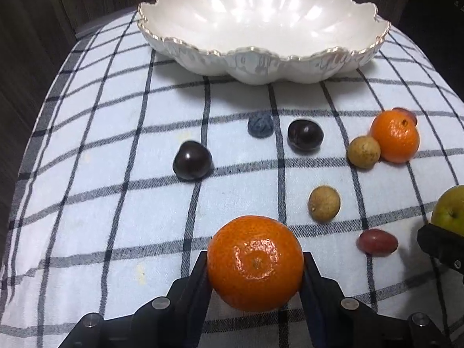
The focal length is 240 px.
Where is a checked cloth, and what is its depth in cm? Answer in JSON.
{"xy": [104, 226], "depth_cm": 15.6}
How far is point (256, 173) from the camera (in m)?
0.18
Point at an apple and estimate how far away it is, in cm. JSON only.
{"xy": [463, 210], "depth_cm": 10.5}
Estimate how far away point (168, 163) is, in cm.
18.2
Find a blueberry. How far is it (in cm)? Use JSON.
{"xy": [261, 122], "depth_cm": 18.8}
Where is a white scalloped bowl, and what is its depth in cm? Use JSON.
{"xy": [263, 27], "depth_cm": 26.8}
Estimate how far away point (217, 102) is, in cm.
21.2
